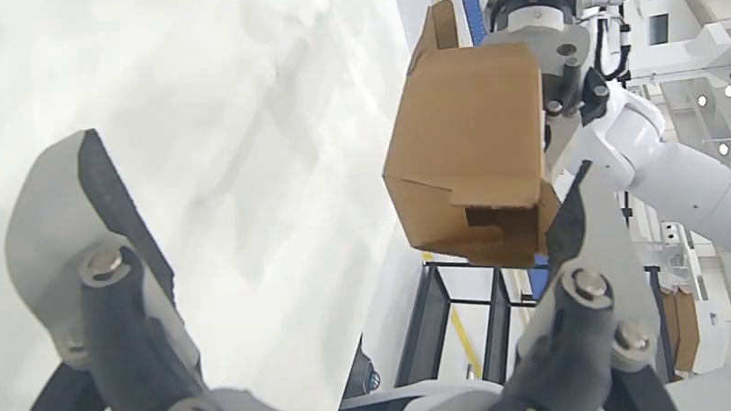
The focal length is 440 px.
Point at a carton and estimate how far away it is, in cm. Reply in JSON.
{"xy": [464, 138], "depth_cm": 22.4}
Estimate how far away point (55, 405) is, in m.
0.07
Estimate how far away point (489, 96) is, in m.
0.24
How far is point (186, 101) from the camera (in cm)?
28.2
